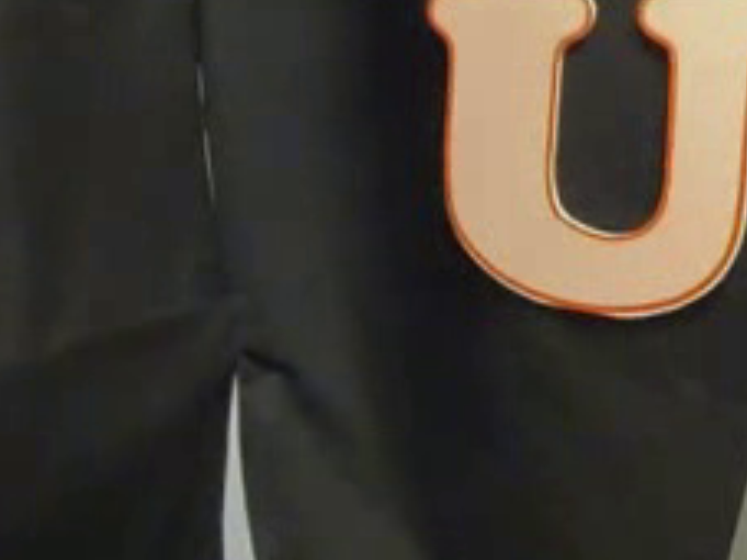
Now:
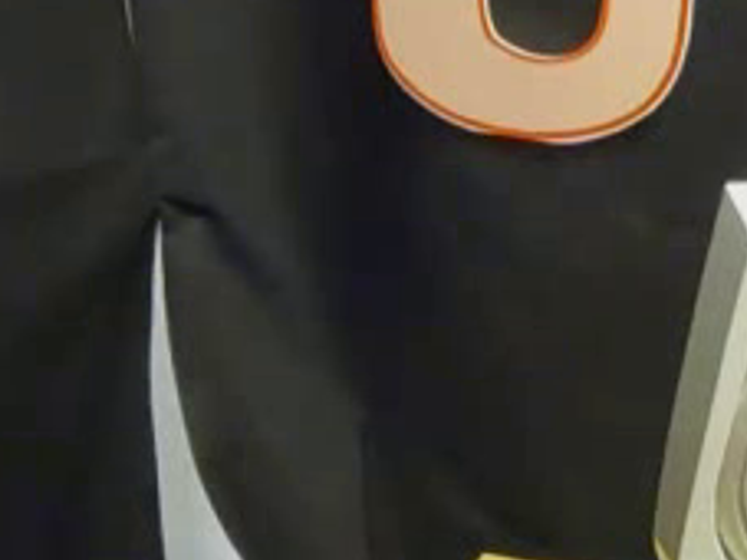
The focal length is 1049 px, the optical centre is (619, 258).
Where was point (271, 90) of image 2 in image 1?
[347, 248]
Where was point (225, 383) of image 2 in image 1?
[296, 528]
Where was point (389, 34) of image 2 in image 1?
[462, 210]
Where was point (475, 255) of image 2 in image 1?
[541, 413]
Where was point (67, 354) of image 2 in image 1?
[145, 495]
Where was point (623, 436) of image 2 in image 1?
out of view
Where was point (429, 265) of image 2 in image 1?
[496, 421]
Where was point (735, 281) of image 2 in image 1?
out of view
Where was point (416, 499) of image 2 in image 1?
out of view
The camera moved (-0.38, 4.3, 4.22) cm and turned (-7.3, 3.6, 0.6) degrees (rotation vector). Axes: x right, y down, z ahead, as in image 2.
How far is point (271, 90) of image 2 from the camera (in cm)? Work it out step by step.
Same point in image 1: (347, 248)
Lens distortion: too large to triangulate
Estimated depth: about 93.3 cm
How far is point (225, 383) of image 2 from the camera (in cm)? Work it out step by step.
Same point in image 1: (296, 528)
Lens distortion: too large to triangulate
Estimated depth: about 99.2 cm
